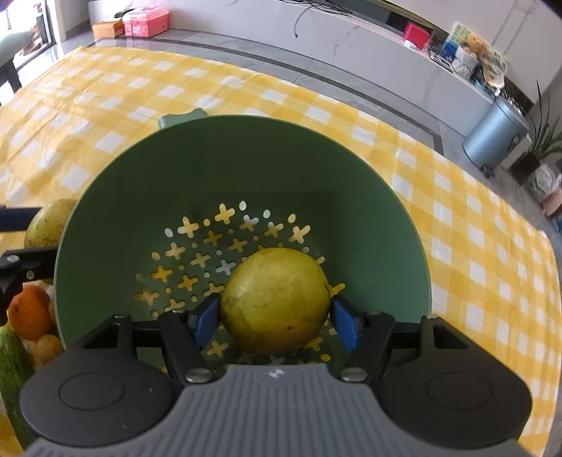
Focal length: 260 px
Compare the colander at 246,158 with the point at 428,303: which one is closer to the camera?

The point at 428,303.

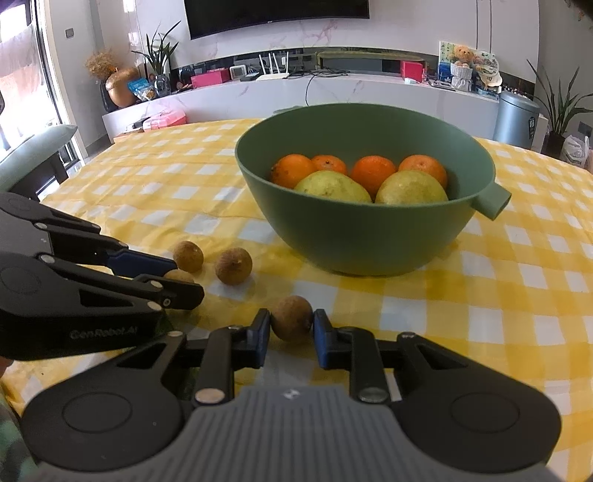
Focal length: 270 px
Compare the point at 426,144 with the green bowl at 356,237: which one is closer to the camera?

The green bowl at 356,237.

